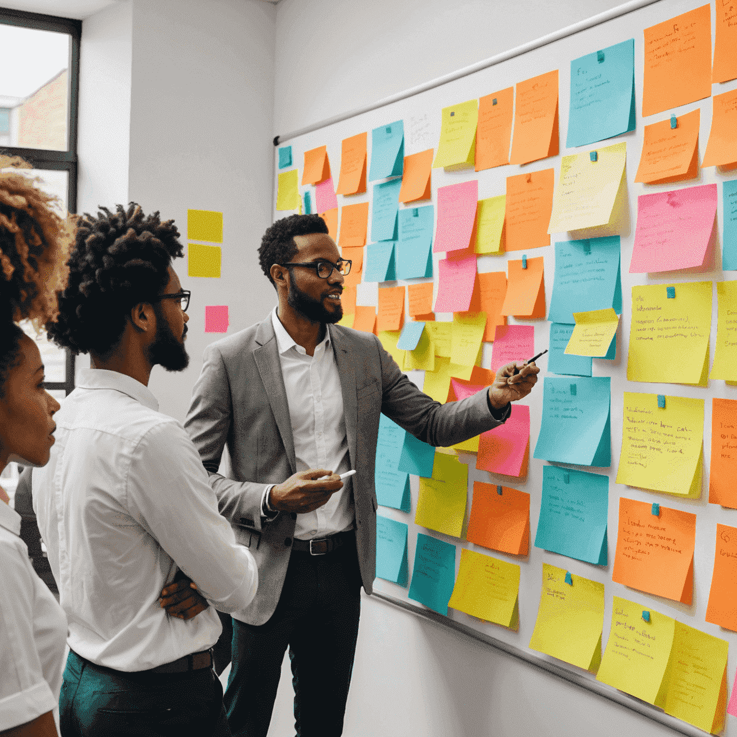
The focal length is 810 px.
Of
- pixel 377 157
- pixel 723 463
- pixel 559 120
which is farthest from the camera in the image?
pixel 377 157

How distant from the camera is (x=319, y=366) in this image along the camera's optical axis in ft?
6.96

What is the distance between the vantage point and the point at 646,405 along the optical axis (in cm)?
169

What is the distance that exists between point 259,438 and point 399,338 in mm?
609

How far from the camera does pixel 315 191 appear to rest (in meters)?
2.88

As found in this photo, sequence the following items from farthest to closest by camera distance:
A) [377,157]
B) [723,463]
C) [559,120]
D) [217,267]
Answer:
[217,267]
[377,157]
[559,120]
[723,463]

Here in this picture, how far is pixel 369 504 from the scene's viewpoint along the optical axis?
2.11 metres

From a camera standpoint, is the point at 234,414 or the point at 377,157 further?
the point at 377,157

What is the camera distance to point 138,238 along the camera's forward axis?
54.3 inches

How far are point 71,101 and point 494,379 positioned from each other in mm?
2243

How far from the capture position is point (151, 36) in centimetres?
296

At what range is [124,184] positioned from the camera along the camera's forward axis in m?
2.97

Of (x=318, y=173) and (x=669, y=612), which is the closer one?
(x=669, y=612)

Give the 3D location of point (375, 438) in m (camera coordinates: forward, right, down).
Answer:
(2.18, 0.02, 0.19)

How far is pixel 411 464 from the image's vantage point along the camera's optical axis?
2.34m

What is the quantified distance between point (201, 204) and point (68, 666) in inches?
81.0

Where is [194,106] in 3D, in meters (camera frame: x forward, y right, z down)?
(3.05, -0.65, -0.98)

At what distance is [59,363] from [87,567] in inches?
84.6

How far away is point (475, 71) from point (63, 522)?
5.06 feet

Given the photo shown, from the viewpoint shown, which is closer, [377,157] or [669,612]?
[669,612]

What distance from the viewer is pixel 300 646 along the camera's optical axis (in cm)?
211

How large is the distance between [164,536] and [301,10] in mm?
2365

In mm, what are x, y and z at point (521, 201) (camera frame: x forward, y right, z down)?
(1985, 376, -411)
